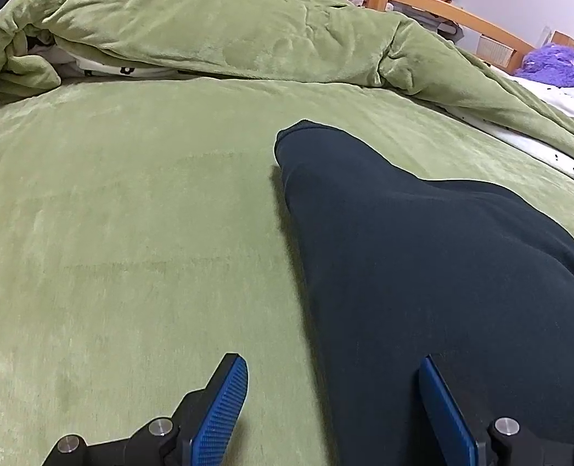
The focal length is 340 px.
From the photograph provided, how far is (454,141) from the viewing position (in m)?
0.476

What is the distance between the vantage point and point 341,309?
0.160 metres

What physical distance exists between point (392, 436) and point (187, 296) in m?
0.145

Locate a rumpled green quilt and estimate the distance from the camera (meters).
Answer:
(207,20), 0.519 meters

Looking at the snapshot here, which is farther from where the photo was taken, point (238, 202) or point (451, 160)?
point (451, 160)

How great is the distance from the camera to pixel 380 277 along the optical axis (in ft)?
0.523

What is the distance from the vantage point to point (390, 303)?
0.147 metres

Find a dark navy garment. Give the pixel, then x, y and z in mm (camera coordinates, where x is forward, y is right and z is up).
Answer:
(427, 288), at (146, 65, -25)

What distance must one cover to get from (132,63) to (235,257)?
485 mm

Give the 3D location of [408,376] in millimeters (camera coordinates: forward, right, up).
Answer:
(118, 47, -56)

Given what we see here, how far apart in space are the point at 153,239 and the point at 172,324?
7.7cm

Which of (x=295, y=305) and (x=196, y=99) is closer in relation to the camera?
(x=295, y=305)

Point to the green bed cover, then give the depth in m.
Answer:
[92,233], 0.234 m

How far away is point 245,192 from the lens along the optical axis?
11.47 inches

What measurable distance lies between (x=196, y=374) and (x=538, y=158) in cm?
70.4

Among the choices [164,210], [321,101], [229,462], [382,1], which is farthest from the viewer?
[382,1]

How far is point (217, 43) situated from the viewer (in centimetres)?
52.5

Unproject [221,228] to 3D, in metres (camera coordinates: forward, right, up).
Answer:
(0.253, -0.050, 0.004)

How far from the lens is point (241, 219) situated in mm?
263

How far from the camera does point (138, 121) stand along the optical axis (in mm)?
388
